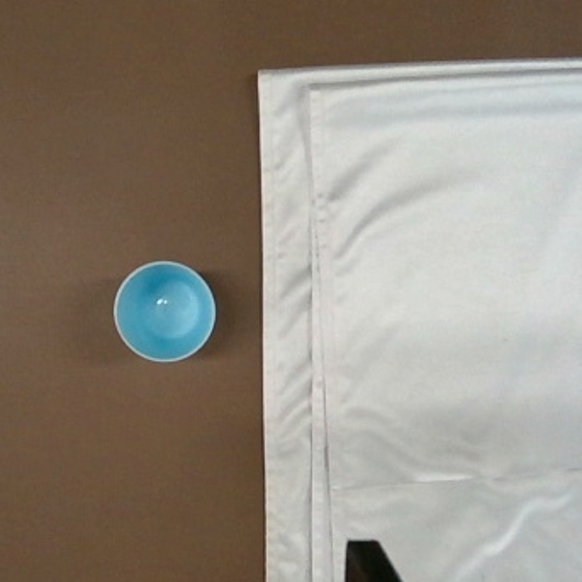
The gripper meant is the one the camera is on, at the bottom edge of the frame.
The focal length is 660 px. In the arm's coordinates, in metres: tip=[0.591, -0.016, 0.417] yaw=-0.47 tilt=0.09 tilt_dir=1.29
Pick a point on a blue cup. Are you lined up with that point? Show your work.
Blue cup: at (165, 306)
Spot straight below the gripper: (193, 390)
Gap right in the image ≈ -0.023 m
Gap up in the image ≈ 0.075 m
Image right, in the arm's axes = (cos(yaw), sin(yaw)) = (cos(-0.47), sin(-0.47)) = (0.892, -0.453)
Image up, in the arm's axes = (-sin(yaw), cos(yaw)) = (0.453, 0.892)
Move = gap right × image right + gap up × image up = -0.023 × (0.892, -0.453) + 0.075 × (0.453, 0.892) = (0.013, 0.077) m
Target = tip + move = (0.591, -0.016) + (0.013, 0.077) = (0.604, 0.061) m
Length of the move = √(0.013² + 0.077²) = 0.078 m
Lined up (within 0.02 m)? 0.078 ≥ 0.02, so no
